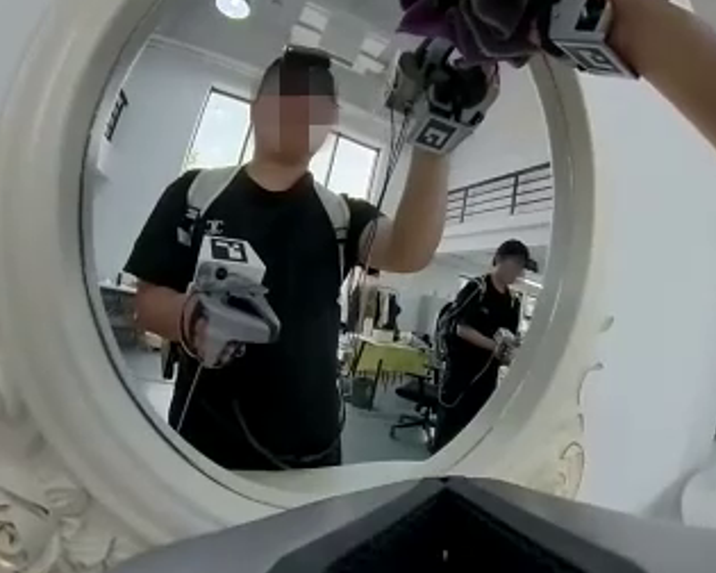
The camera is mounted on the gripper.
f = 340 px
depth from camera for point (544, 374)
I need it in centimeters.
32.6 cm
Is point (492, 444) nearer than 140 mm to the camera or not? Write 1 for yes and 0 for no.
0
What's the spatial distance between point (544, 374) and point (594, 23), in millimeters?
336 mm
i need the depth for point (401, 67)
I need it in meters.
0.402 m
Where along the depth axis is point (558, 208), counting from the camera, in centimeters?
37.9 cm
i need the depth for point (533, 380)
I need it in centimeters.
33.2 cm
